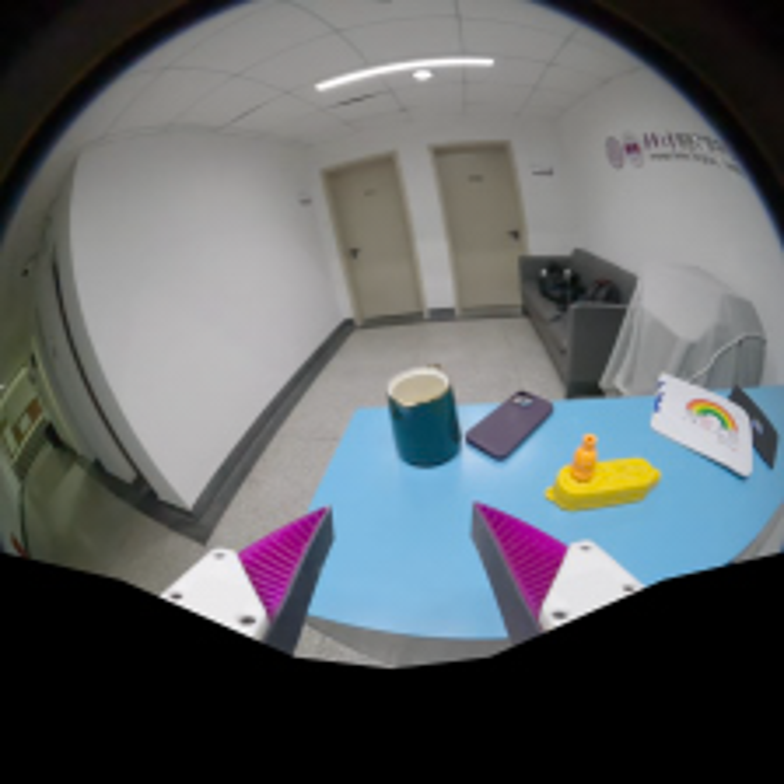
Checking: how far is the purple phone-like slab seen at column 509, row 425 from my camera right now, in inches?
Estimated at 18.5in.
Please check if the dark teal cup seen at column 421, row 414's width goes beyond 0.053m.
yes
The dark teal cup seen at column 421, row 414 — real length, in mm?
Maybe 149mm.
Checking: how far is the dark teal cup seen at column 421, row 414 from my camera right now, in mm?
Somewhere near 394mm.
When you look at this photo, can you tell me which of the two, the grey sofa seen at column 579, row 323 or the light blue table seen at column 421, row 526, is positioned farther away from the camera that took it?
The grey sofa sits farther back.
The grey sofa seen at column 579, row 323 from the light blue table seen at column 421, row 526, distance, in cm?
Approximately 163.0cm.
